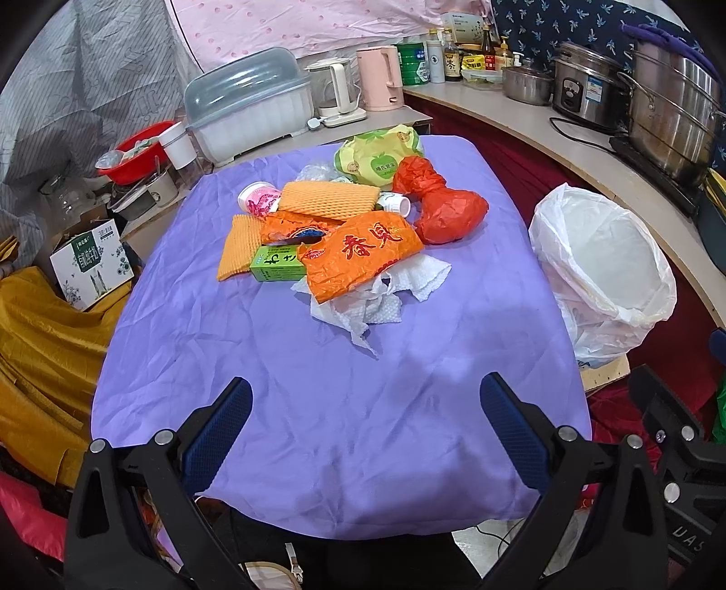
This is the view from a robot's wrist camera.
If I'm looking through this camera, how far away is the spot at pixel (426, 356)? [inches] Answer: I'd estimate 10.4in.
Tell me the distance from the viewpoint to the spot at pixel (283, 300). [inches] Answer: Roughly 12.8in from the viewpoint.
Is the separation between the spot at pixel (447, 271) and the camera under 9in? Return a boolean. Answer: False
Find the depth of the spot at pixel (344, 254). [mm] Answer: Somewhere near 263mm.
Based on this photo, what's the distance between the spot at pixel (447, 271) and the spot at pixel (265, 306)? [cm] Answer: They're about 22.2cm apart.
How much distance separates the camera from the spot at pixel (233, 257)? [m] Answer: About 0.361m from the camera.
